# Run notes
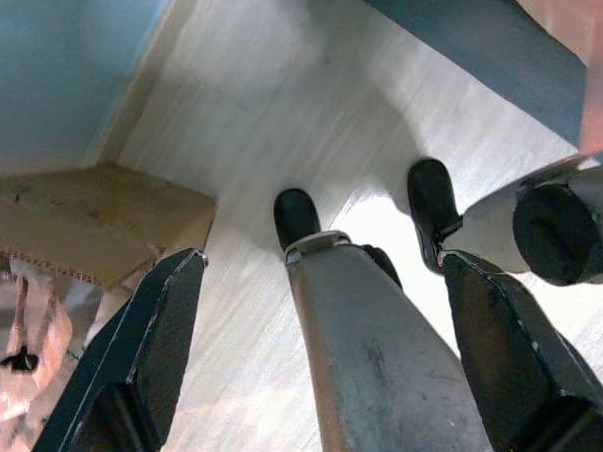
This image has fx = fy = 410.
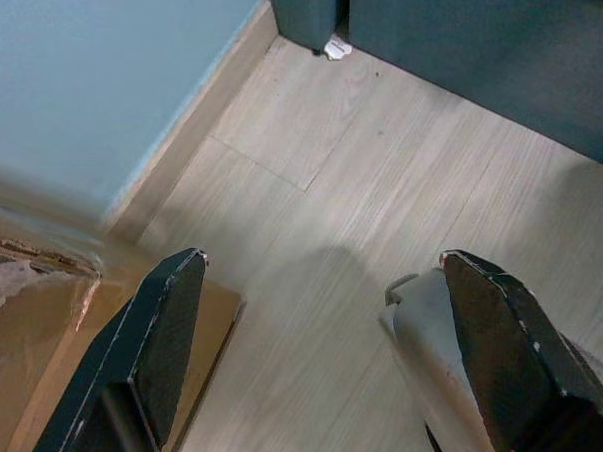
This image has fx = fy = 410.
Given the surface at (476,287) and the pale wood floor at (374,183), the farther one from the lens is the pale wood floor at (374,183).
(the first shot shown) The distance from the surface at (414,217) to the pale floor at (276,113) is 27.1 centimeters.
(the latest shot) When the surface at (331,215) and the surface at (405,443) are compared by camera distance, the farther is the surface at (331,215).
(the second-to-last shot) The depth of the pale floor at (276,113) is 63.3 centimeters.
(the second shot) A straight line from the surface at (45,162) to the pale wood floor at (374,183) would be 40.1 centimeters long.
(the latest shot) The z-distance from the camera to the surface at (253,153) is 62.1 centimeters.
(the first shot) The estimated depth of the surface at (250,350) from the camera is 69.5 centimeters.
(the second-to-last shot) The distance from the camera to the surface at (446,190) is 60.6 centimeters.
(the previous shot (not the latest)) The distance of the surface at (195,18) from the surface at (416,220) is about 44.8 centimeters.
